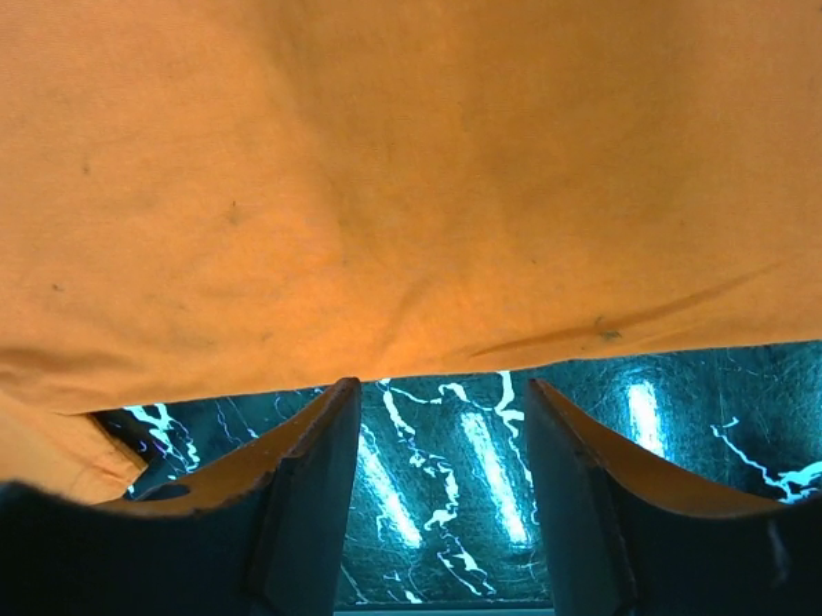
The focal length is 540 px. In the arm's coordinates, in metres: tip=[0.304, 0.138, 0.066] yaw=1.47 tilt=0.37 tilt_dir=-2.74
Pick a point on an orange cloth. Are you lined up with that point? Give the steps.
Orange cloth: at (273, 186)
Where the gripper would land: (470, 296)
Error right in the image ≈ -0.068 m
Error up in the image ≈ 0.038 m
Image right, in the arm's axes = (cos(yaw), sin(yaw)) = (cos(1.47), sin(1.47)) = (0.101, 0.995)
Image up, in the arm's axes = (-sin(yaw), cos(yaw)) = (-0.995, 0.101)
Move = error right × image right + error up × image up = -0.068 × (0.101, 0.995) + 0.038 × (-0.995, 0.101) = (-0.045, -0.064) m
Target = tip + move = (0.304, 0.138) + (-0.045, -0.064) = (0.259, 0.074) m
Length of the move = √((-0.045)² + (-0.064)²) = 0.078 m
Lined up (within 0.02 m)? 0.078 ≥ 0.02, so no
